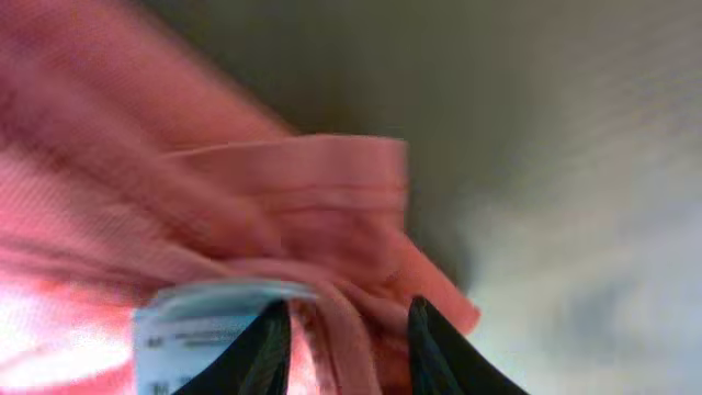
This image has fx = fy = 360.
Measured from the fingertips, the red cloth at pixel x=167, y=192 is 67 mm away.
